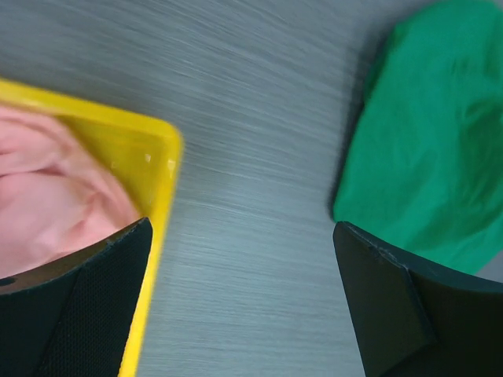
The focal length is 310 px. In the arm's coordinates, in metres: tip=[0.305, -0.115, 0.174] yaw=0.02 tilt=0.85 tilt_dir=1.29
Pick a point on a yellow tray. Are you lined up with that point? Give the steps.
Yellow tray: at (138, 145)
Where the gripper would land if it went straight down: (193, 196)
Gap right in the picture ≈ -0.049 m
Gap up in the picture ≈ 0.048 m
Picture right, in the arm's axes = (cos(yaw), sin(yaw)) = (cos(0.02), sin(0.02)) = (1.000, 0.020)
Picture up, in the arm's axes = (-sin(yaw), cos(yaw)) = (-0.020, 1.000)
Move = gap right × picture right + gap up × picture up = -0.049 × (1.000, 0.020) + 0.048 × (-0.020, 1.000) = (-0.050, 0.047) m
Target = tip + move = (0.305, -0.115) + (-0.050, 0.047) = (0.255, -0.068) m
Length of the move = √((-0.050)² + 0.047²) = 0.069 m
Lined up (within 0.02 m)? 0.069 ≥ 0.02, so no
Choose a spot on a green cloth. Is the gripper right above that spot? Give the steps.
Green cloth: at (421, 186)
Where the gripper would land if it went straight down: (193, 196)
Gap right in the picture ≈ 0.285 m
Gap up in the picture ≈ 0.003 m
Picture right, in the arm's axes = (cos(yaw), sin(yaw)) = (cos(0.02), sin(0.02)) = (1.000, 0.020)
Picture up, in the arm's axes = (-sin(yaw), cos(yaw)) = (-0.020, 1.000)
Move = gap right × picture right + gap up × picture up = 0.285 × (1.000, 0.020) + 0.003 × (-0.020, 1.000) = (0.285, 0.009) m
Target = tip + move = (0.305, -0.115) + (0.285, 0.009) = (0.590, -0.106) m
Length of the move = √(0.285² + 0.009²) = 0.285 m
Lined up (within 0.02 m)? 0.285 ≥ 0.02, so no
